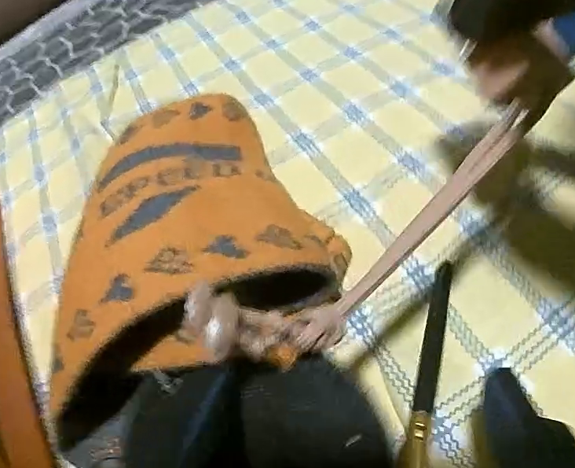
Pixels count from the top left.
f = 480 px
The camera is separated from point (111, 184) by 0.193m.
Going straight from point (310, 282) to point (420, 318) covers 0.041m.
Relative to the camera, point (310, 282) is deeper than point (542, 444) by 0.089m.
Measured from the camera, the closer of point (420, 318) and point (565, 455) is point (565, 455).
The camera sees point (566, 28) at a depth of 0.127m.
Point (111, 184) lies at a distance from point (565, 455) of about 0.184m.
